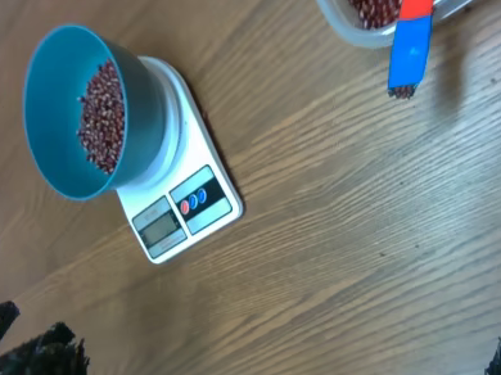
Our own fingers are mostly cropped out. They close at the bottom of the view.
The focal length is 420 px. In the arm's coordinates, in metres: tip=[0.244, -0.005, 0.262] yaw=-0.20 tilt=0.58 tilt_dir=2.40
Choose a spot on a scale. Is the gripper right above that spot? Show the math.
Scale: pixel (181, 203)
Spot straight below the gripper: (459, 216)
Offset right in the picture: about -0.281 m
Offset up in the picture: about -0.005 m (as if seen from straight overhead; perspective puts the point's pixel above the landing spot)
Picture right, in the arm's axes = (cos(yaw), sin(yaw)) = (cos(-0.20), sin(-0.20)) = (0.980, -0.199)
Picture up, in the arm's axes = (-sin(yaw), cos(yaw)) = (0.199, 0.980)
Move = offset right * picture right + offset up * picture up = -0.281 * (0.980, -0.199) + (-0.005) * (0.199, 0.980) = (-0.276, 0.051) m
Target = tip + move = (0.244, -0.005) + (-0.276, 0.051) = (-0.032, 0.046) m
Length of the move = sqrt((-0.276)^2 + 0.051^2) = 0.281 m
Lined up (within 0.02 m)? 0.281 >= 0.02, so no
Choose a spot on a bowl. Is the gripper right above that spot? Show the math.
Bowl: pixel (73, 49)
Spot straight below the gripper: (459, 216)
Offset right in the picture: about -0.366 m
Offset up in the picture: about 0.155 m
Picture right, in the arm's axes = (cos(yaw), sin(yaw)) = (cos(-0.20), sin(-0.20)) = (0.980, -0.199)
Picture up, in the arm's axes = (-sin(yaw), cos(yaw)) = (0.199, 0.980)
Move = offset right * picture right + offset up * picture up = -0.366 * (0.980, -0.199) + 0.155 * (0.199, 0.980) = (-0.328, 0.225) m
Target = tip + move = (0.244, -0.005) + (-0.328, 0.225) = (-0.084, 0.220) m
Length of the move = sqrt((-0.328)^2 + 0.225^2) = 0.398 m
Lined up (within 0.02 m)? 0.398 >= 0.02, so no
